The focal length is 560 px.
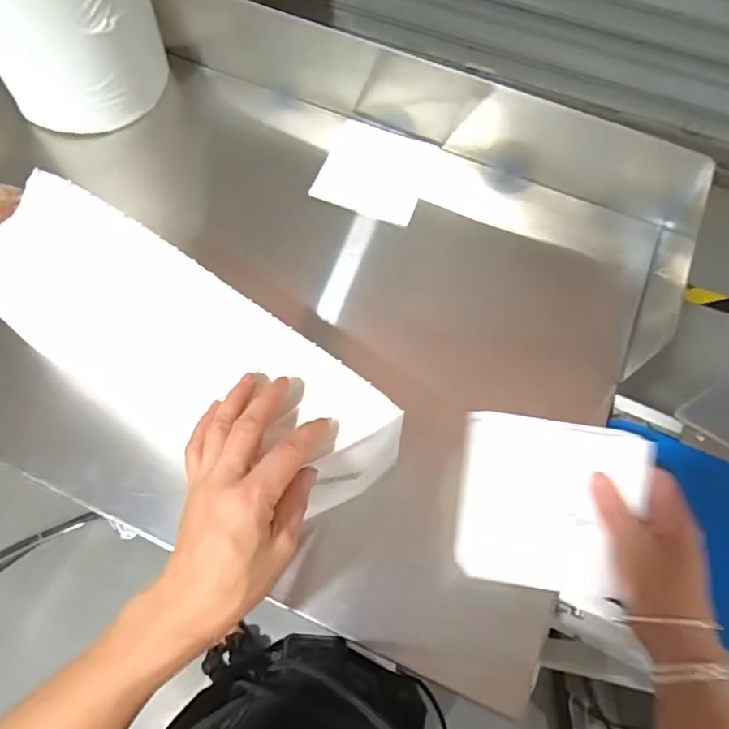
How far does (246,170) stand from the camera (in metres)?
1.022

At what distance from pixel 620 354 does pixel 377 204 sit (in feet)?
0.960

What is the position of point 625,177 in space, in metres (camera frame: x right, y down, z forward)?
(0.278, -0.199, 0.596)

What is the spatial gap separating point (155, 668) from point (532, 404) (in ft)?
1.279

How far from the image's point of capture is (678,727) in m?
0.344

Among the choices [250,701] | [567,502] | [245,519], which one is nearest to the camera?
[245,519]

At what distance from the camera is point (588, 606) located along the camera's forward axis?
0.457 meters

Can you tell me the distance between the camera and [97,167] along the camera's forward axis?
26.11 inches

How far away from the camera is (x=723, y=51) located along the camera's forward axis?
2029 millimetres

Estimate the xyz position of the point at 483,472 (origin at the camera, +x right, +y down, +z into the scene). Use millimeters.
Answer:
(94, 85, 443)

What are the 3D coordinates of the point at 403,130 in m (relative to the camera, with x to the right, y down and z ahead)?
(0.045, -0.268, 0.642)

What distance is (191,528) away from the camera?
321 mm

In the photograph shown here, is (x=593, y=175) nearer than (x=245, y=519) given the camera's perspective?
No

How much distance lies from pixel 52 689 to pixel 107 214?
330 millimetres

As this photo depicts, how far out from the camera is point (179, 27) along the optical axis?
664 mm

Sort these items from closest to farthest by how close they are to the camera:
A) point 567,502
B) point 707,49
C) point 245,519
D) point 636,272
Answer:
point 245,519 → point 567,502 → point 636,272 → point 707,49

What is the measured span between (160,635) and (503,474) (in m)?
0.266

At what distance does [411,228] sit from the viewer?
0.592 meters

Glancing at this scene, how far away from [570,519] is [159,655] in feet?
0.959

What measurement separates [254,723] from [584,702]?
96.3 cm

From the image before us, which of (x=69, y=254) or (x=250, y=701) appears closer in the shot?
(x=250, y=701)

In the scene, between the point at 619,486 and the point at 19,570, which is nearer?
the point at 619,486

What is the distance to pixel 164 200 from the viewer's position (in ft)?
2.535
